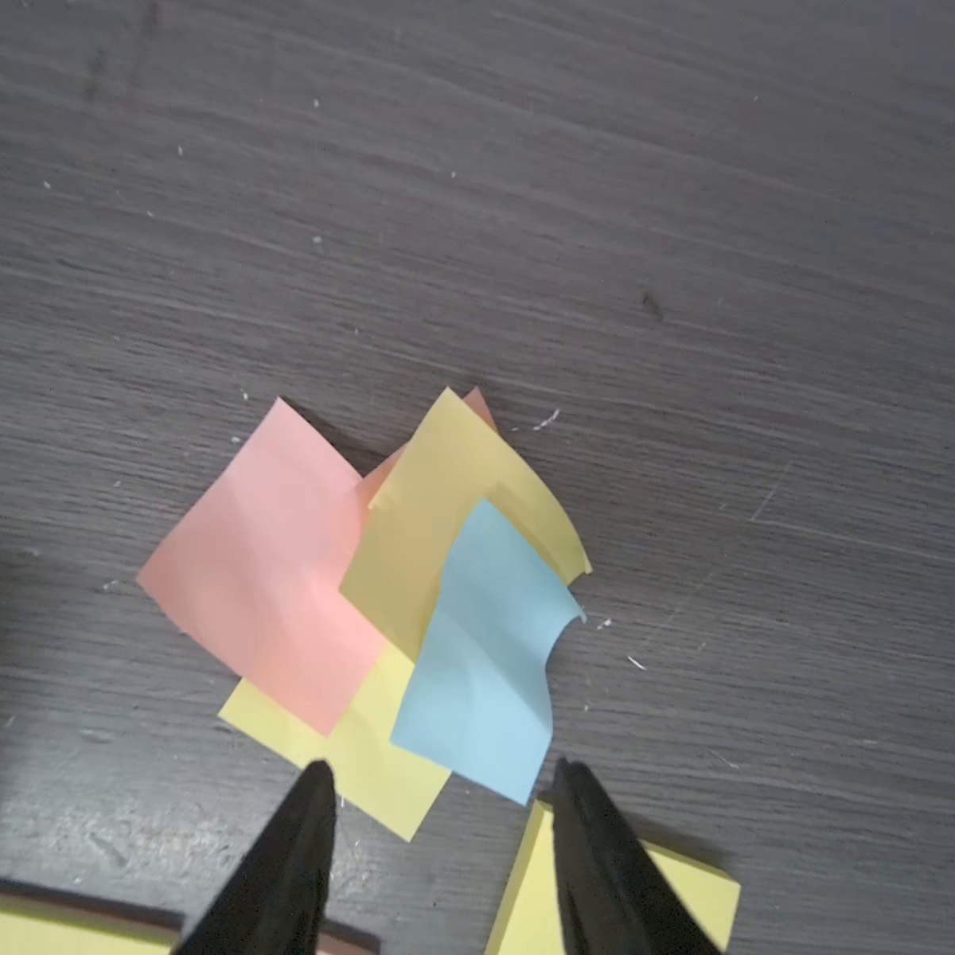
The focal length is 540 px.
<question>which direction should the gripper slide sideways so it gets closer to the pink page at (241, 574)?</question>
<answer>left</answer>
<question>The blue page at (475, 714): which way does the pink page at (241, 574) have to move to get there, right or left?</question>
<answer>right</answer>
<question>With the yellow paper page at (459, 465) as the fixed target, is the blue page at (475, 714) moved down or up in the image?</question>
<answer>up</answer>
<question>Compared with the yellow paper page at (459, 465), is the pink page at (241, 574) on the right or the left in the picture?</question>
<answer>left</answer>
